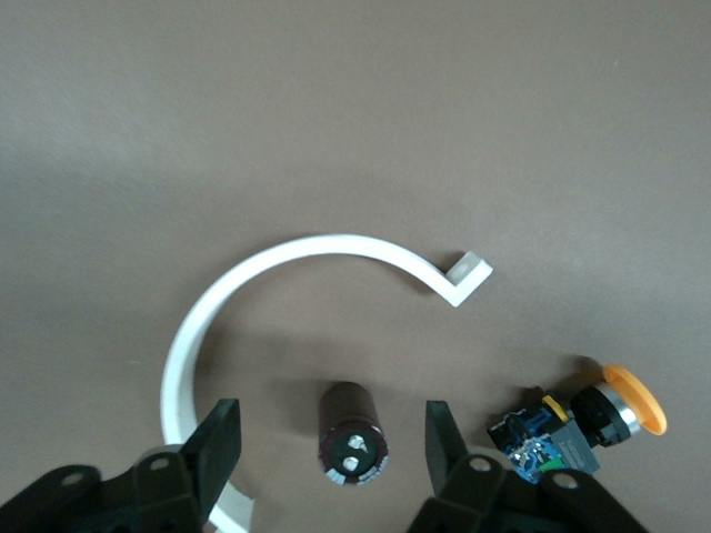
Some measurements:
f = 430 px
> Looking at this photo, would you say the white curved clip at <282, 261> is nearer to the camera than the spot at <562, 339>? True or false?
True
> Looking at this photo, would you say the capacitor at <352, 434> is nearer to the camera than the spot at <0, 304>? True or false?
True
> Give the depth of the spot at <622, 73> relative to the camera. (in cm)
21.6 centimeters
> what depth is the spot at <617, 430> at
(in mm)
203 millimeters
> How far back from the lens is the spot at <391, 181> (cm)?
21.2 centimeters
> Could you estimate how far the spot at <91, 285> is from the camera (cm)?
20.5 centimeters
